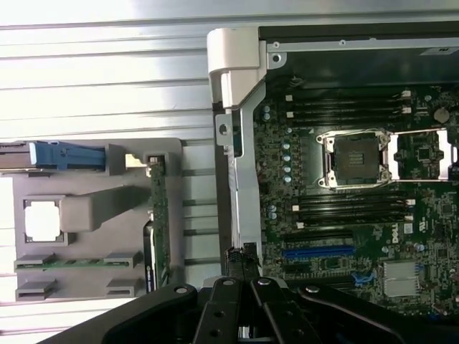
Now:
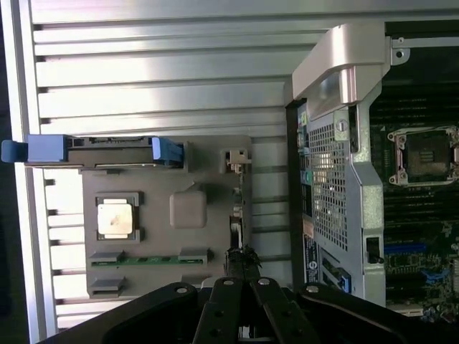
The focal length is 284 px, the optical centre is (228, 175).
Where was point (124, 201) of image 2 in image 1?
[52, 203]
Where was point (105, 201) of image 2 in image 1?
[32, 203]
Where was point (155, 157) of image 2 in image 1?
[32, 162]
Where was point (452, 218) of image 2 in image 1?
[382, 221]
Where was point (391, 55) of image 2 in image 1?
[268, 59]
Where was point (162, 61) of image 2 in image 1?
[92, 65]
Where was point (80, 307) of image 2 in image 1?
[15, 309]
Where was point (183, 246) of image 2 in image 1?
[114, 249]
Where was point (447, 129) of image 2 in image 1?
[376, 131]
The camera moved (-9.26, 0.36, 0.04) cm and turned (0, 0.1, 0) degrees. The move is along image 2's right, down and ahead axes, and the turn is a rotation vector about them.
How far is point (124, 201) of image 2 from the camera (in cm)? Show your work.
Match in image 1: (52, 203)
Lens distortion: small
With the camera's turn undone = (52, 203) rotated by (0, -0.1, 0) degrees = (51, 203)
Parallax in x = 51 - 124 = -73 px
Pixels from centre = 51 - 228 = -177 px
Depth = (focal length * move right - pixels from centre * move ahead) / parallax = (284 * (-9.26) - (-177) * 0.04) / (-73) = (-2629.84 - (-7.08)) / (-73) = -2622.76 / (-73) = 35.9 cm
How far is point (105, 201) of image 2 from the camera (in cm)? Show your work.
Match in image 1: (32, 203)
Lens distortion: small
With the camera's turn undone = (32, 203) rotated by (0, -0.1, 0) degrees = (31, 203)
Parallax in x = 31 - 105 = -74 px
Pixels from centre = 31 - 228 = -197 px
Depth = (focal length * move right - pixels from centre * move ahead) / parallax = (284 * (-9.26) - (-197) * 0.04) / (-74) = (-2629.84 - (-7.88)) / (-74) = -2621.96 / (-74) = 35.4 cm
